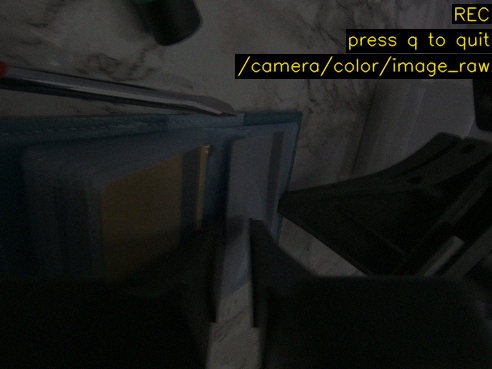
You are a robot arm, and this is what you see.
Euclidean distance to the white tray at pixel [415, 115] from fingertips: 0.207 m.
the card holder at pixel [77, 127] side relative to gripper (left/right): Left.
